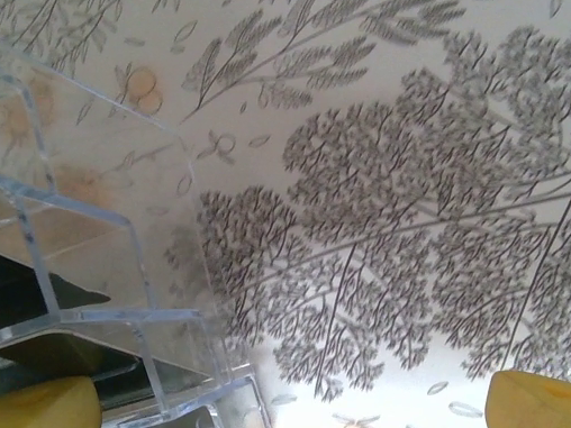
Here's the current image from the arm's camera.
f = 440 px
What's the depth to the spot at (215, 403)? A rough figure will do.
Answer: The spot at (215, 403) sits about 13 centimetres away.
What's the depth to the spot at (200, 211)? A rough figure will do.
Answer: The spot at (200, 211) sits about 14 centimetres away.
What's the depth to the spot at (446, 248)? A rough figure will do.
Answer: The spot at (446, 248) sits about 13 centimetres away.
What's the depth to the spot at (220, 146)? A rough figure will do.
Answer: The spot at (220, 146) sits about 14 centimetres away.
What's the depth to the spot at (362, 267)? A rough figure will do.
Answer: The spot at (362, 267) sits about 13 centimetres away.
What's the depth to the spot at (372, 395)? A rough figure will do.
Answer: The spot at (372, 395) sits about 13 centimetres away.
